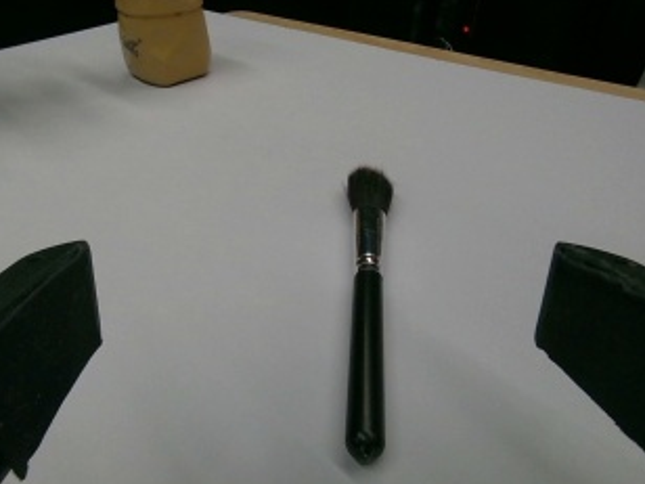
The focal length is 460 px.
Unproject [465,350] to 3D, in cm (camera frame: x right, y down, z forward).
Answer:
(5.1, 4.0, 17.2)

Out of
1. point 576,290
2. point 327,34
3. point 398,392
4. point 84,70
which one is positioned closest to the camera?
point 576,290

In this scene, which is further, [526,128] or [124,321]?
[526,128]

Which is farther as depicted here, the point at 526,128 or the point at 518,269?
the point at 526,128

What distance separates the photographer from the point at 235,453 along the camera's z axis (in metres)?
0.14

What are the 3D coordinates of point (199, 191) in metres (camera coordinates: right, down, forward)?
(-0.070, -0.029, 0.252)

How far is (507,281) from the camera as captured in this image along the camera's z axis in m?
0.20

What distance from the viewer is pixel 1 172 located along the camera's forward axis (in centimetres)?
26.6

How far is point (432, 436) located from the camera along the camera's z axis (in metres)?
0.14

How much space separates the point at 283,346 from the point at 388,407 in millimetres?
43

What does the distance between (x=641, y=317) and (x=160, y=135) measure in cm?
29.5

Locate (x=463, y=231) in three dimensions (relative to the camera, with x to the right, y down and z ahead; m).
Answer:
(0.067, -0.005, 0.228)

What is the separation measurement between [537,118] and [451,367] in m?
0.24

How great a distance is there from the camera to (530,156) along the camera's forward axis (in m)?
0.29

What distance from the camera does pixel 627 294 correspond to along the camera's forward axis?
0.261 feet

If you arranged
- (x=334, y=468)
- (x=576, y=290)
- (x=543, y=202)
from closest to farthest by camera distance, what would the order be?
(x=576, y=290) → (x=334, y=468) → (x=543, y=202)

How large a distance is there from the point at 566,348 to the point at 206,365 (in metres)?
0.12

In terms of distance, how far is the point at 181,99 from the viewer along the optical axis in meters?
0.36

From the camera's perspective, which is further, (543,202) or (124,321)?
(543,202)

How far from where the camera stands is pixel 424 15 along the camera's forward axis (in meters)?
1.72

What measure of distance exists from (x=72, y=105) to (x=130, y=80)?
64 mm

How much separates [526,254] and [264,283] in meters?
0.12

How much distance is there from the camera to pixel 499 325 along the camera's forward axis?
0.18 m
